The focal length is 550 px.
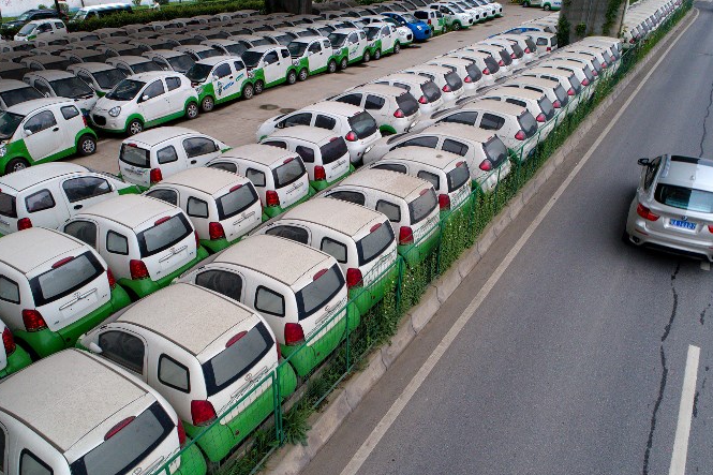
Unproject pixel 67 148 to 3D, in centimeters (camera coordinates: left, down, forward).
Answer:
(759, -233, 1447)

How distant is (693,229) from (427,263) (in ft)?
15.1

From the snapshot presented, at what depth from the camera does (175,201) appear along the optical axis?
364 inches

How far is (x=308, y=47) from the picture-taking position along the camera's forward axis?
23.1 metres

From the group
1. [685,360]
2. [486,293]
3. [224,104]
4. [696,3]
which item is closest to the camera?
[685,360]

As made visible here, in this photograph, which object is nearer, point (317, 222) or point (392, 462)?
point (392, 462)

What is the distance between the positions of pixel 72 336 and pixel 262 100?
1465 centimetres

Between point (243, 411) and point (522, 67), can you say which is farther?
point (522, 67)

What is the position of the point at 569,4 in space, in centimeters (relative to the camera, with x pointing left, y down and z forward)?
(-1021, -1113, 2614)

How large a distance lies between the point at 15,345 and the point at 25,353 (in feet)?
0.52

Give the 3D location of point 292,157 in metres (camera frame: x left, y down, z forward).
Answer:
(1.24, -1.55, 10.60)

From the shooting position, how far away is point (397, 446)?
248 inches

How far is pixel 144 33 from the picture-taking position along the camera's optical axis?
2688 centimetres

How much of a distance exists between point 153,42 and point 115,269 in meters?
18.8

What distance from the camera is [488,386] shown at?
23.6 feet

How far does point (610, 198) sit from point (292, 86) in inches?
552

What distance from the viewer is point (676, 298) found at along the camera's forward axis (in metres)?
9.03

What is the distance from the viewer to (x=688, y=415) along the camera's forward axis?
6.74 m

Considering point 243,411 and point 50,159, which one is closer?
point 243,411

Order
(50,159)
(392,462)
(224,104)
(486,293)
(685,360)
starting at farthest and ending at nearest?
1. (224,104)
2. (50,159)
3. (486,293)
4. (685,360)
5. (392,462)

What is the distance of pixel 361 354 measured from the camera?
7312mm

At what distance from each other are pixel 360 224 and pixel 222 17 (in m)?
30.2

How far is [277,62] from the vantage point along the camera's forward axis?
2144cm
